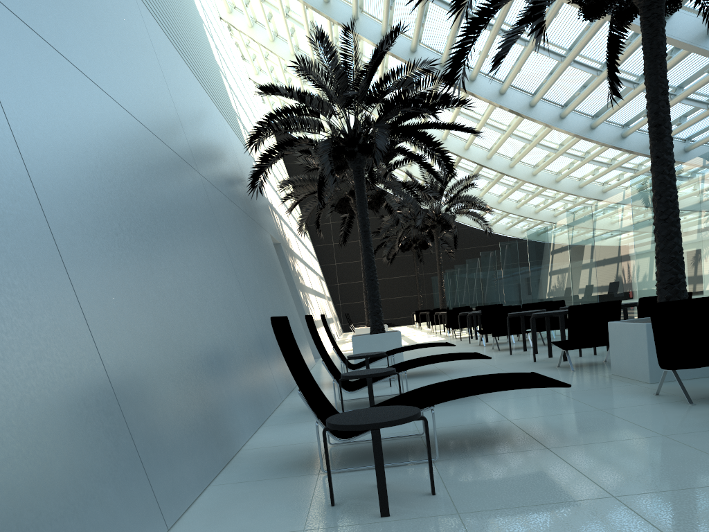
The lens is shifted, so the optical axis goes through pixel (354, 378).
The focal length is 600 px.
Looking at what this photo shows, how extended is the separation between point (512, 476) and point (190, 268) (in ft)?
12.4

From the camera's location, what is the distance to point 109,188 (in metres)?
4.41

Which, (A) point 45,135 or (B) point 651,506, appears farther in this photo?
(A) point 45,135

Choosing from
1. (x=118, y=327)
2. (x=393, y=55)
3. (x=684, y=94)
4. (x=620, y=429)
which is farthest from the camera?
(x=393, y=55)

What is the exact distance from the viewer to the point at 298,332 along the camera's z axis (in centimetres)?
1321

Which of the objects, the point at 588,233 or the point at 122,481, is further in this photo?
the point at 588,233

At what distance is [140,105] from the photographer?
6.20 metres

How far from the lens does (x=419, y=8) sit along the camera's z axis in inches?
597

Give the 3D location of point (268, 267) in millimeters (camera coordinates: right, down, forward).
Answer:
(-1710, -2225, 12069)

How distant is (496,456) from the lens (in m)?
4.25

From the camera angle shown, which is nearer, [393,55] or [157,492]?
[157,492]

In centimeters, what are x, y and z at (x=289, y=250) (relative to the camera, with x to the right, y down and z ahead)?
(-198, -391, 1846)

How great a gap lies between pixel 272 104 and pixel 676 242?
104 feet

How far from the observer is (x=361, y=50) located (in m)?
20.4

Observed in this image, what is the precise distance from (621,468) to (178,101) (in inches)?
302

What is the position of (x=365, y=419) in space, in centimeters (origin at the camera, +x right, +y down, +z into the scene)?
(6, 23, 340)

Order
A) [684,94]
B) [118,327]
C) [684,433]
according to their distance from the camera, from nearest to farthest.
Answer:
[118,327] → [684,433] → [684,94]

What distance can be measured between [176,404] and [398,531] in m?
2.01

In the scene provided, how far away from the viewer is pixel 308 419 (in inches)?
265

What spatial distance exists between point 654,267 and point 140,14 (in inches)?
316

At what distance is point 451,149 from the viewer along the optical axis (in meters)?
23.8

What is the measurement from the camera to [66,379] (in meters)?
2.90

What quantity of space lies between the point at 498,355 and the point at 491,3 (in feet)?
19.8
